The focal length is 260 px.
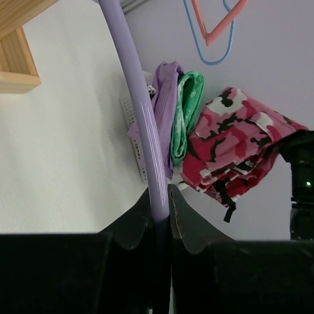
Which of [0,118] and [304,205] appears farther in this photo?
[304,205]

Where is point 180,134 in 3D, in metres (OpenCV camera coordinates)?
(0.061, -0.056, 0.650)

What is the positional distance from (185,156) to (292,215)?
11.24 inches

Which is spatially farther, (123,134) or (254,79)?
(254,79)

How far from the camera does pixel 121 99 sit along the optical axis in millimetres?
772

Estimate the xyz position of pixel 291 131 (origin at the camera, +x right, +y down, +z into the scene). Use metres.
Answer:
(0.299, -0.057, 0.557)

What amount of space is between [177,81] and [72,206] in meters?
0.386

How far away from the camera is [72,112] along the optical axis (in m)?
0.582

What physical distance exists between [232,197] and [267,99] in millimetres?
340

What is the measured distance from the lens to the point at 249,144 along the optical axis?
58.7 centimetres

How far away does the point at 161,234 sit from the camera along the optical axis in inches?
3.78

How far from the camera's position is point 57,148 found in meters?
0.519

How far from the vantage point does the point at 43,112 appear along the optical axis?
20.12 inches

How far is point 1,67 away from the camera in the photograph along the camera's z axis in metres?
0.449

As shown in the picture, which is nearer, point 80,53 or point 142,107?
point 142,107

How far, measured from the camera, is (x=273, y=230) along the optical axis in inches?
33.44

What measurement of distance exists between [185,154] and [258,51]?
0.416 metres
